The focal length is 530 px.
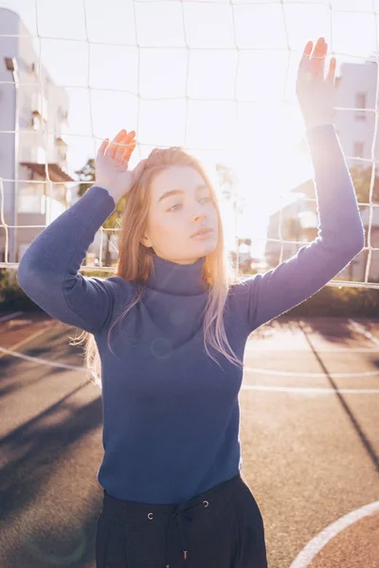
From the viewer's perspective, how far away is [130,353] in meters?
1.55

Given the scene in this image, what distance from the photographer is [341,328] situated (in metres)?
13.1

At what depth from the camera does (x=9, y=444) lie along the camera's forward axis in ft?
16.4

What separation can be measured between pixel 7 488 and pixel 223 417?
10.4ft

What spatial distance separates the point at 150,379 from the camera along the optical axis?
59.3 inches

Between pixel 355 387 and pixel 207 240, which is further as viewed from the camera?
pixel 355 387

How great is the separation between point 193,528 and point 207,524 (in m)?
0.05

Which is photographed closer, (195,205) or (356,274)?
(195,205)

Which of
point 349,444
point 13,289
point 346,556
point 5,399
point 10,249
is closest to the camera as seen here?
point 346,556

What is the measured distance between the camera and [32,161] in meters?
23.8

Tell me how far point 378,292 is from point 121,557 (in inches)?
620

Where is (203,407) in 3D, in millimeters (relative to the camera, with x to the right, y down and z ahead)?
(40, 364, 1548)

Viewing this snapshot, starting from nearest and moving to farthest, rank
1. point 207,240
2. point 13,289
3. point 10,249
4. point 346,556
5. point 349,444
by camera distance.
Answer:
point 207,240 < point 346,556 < point 349,444 < point 13,289 < point 10,249

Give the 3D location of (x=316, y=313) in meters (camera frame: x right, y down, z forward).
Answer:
(3.66, 0.86, 15.09)

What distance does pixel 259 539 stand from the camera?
165 centimetres

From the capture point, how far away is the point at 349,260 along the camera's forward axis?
5.28 ft

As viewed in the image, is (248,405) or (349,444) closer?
(349,444)

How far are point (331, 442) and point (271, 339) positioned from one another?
6039mm

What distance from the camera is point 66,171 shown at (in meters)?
4.84

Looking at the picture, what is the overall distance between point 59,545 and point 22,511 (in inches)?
21.1

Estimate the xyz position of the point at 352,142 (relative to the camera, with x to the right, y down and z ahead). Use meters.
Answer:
(9.54, -8.27, 30.66)

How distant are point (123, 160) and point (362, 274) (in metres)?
24.4

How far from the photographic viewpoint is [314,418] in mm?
6066
